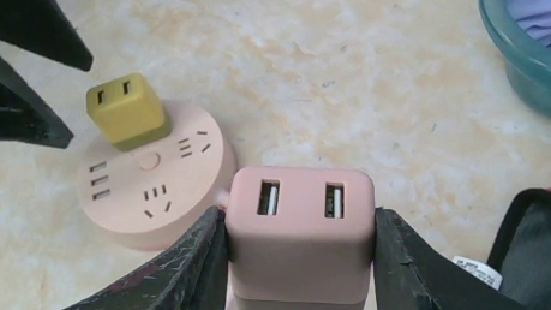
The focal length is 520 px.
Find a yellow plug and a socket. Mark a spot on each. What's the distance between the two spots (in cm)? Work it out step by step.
Yellow plug: pixel (126, 113), depth ≈ 34.1 cm
Socket: pixel (148, 186), depth ≈ 35.0 cm
Gap across the image ≈ 5.0 cm
Depth gap = 35.0 - 34.1 = 0.9 cm
Total distance = √(gap across the image² + depth gap²) = √(5.0² + 0.9²) = 5.1 cm
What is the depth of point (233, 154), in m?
0.381
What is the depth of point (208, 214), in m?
0.133
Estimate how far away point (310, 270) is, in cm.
13.9
